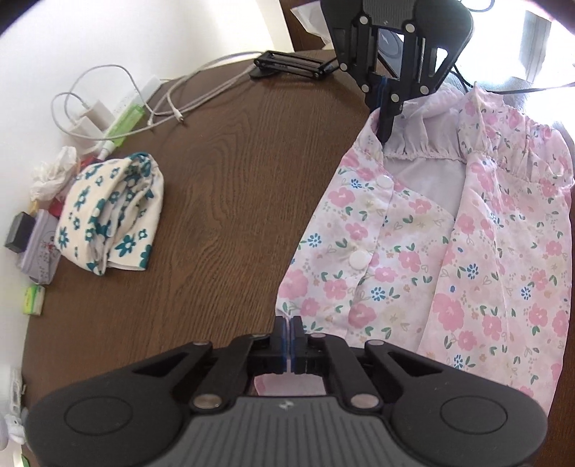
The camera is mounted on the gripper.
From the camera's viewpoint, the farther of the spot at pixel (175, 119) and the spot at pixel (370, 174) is the spot at pixel (175, 119).
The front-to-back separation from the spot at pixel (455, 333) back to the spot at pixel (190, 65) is 16 inches.
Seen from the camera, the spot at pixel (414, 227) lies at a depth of 7 inches.
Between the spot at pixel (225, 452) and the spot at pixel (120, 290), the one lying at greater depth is the spot at pixel (120, 290).
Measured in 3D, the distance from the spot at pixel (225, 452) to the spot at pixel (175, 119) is 17 inches.
